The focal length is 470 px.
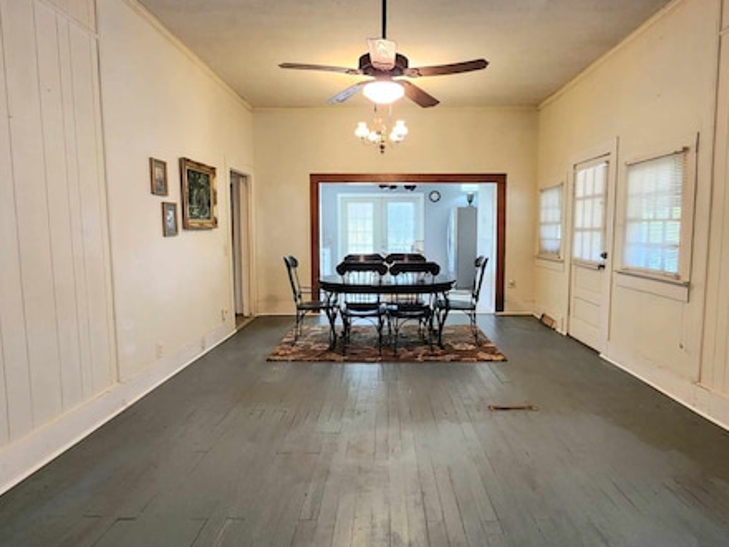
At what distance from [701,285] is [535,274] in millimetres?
3490

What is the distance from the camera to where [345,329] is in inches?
186

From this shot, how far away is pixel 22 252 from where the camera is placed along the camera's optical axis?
94.0 inches

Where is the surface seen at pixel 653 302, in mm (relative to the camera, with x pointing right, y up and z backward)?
(2261, -225, -3572)

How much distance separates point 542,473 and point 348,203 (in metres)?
7.70

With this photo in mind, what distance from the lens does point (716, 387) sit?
2.87 metres

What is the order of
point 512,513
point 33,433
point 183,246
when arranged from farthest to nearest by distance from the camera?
point 183,246
point 33,433
point 512,513

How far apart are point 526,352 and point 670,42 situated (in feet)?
9.27

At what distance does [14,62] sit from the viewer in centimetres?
233

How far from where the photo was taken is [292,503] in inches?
82.8

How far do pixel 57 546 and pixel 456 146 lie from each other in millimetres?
5822

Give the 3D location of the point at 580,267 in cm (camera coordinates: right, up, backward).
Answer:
(235, 7, -498)

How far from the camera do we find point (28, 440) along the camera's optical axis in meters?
2.41

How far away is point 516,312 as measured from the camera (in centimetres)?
652

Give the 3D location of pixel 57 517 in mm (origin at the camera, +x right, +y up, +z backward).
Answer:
(-1274, -1017, -2033)

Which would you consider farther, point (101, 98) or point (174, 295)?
point (174, 295)

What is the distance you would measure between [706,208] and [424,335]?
292 cm

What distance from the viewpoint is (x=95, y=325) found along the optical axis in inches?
117

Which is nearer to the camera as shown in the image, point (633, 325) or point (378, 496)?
point (378, 496)

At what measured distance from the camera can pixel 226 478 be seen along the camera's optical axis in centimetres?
233

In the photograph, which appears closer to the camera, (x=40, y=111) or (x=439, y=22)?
(x=40, y=111)

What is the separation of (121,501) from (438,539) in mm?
1397

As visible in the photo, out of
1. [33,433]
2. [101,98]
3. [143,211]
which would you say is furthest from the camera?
[143,211]
